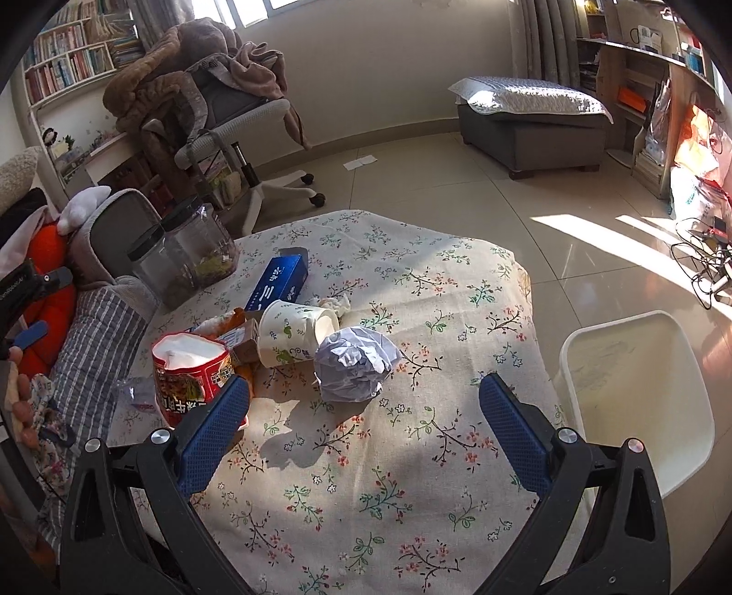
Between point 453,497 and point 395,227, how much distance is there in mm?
420

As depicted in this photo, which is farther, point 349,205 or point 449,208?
point 349,205

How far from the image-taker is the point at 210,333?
359 millimetres

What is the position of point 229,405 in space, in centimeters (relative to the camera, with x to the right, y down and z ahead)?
(-5.1, 3.9, 9.1)

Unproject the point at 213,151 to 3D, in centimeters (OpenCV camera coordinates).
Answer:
(-51.8, -50.2, 76.0)

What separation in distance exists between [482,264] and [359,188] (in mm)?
953

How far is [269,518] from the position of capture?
0.200 meters

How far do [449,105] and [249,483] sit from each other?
188.6cm

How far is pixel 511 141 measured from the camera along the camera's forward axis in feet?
2.743

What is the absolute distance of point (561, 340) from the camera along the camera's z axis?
19.68 inches

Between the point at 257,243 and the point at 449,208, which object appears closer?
the point at 257,243

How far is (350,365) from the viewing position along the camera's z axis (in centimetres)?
21.4

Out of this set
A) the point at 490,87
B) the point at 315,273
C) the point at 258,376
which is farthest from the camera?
the point at 490,87

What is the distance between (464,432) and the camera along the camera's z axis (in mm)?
218

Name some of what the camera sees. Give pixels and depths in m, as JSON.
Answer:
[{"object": "floral-cloth table", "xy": [411, 480], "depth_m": 0.201}, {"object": "office chair", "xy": [238, 132], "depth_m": 0.770}, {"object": "noodle cup", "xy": [192, 370], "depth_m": 0.221}, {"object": "tipped paper cup", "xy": [295, 334], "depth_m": 0.288}, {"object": "crumpled paper ball", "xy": [354, 361], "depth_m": 0.213}, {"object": "blue box", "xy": [277, 281], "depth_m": 0.372}]

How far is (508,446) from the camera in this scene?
0.258ft

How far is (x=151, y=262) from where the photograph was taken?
1.351 ft

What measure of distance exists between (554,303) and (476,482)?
0.538 m
